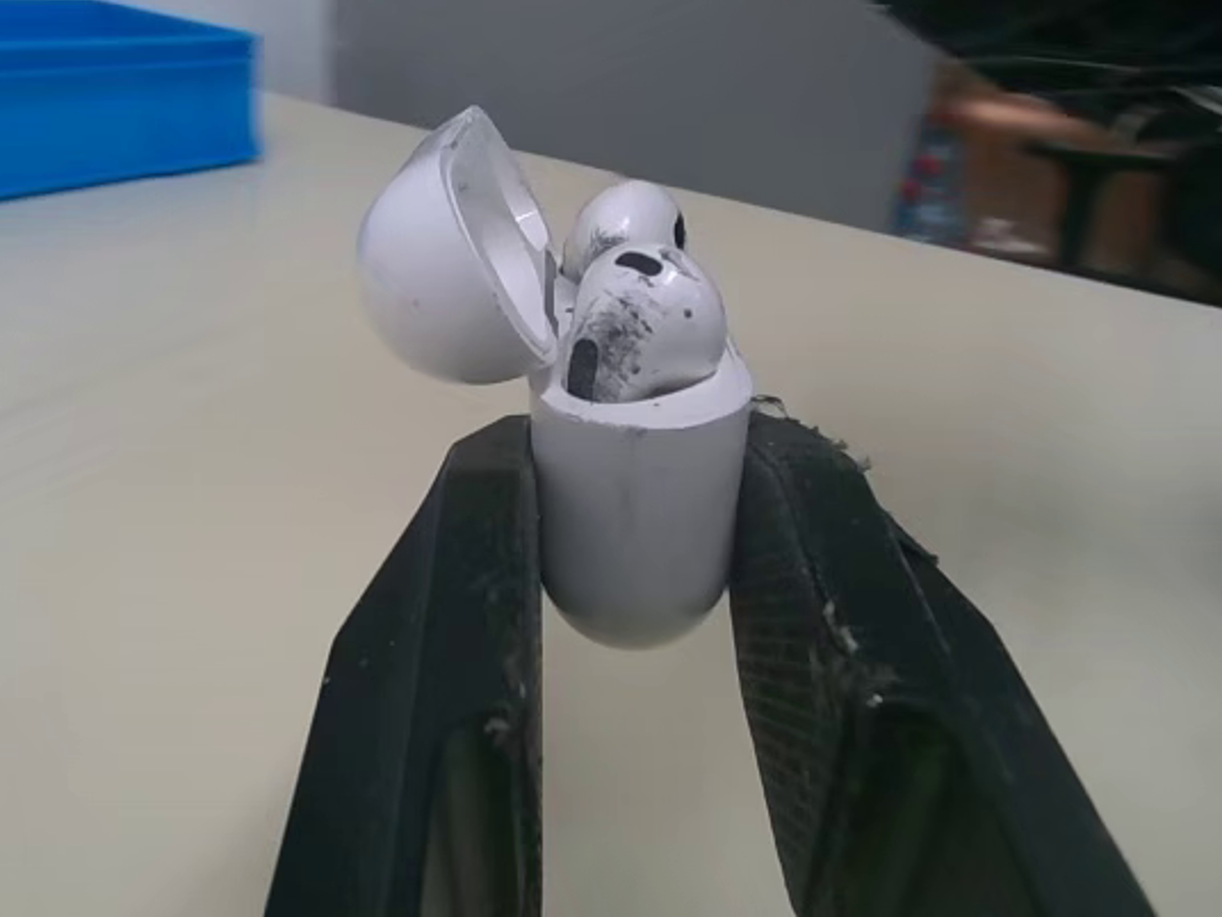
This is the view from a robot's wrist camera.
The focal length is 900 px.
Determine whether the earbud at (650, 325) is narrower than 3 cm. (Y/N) Y
